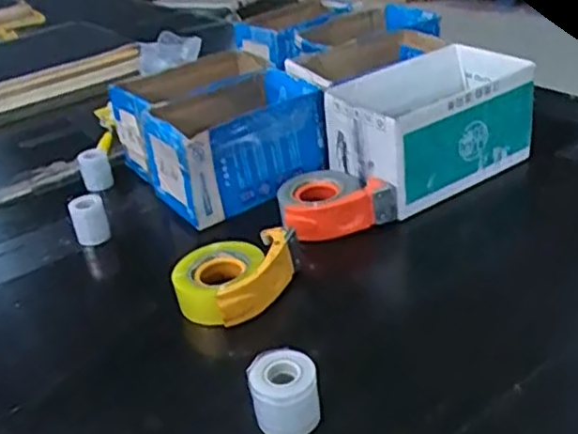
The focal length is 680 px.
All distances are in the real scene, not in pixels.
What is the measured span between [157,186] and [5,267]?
0.277m

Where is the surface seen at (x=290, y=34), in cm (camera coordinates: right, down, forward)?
(0.3, -38.9, 145.1)

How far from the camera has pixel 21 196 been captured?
4.012 feet

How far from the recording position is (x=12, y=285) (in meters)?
1.013

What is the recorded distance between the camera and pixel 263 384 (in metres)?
0.689

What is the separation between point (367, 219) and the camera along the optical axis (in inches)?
39.67

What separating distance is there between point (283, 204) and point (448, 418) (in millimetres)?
438

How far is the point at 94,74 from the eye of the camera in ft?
5.736

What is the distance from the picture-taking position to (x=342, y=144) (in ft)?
3.563

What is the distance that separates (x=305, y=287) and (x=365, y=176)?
0.763 ft

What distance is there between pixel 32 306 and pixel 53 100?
82.0cm

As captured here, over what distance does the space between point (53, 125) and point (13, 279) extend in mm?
620

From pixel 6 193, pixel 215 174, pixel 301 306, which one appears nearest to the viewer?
pixel 301 306

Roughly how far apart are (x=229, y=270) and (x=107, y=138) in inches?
21.29

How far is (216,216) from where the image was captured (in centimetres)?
107.5

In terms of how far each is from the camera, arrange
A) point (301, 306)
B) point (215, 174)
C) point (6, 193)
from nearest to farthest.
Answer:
point (301, 306)
point (215, 174)
point (6, 193)

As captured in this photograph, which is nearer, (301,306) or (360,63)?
(301,306)

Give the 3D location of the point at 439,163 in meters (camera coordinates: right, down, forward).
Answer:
(0.226, -0.079, 1.026)

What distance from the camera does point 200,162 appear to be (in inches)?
40.01

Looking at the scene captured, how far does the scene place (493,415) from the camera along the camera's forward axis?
69.5 centimetres

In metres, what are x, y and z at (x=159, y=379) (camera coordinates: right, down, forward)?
(-0.150, 0.187, 0.782)

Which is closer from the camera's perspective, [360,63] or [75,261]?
[75,261]

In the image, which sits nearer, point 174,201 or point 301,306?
point 301,306
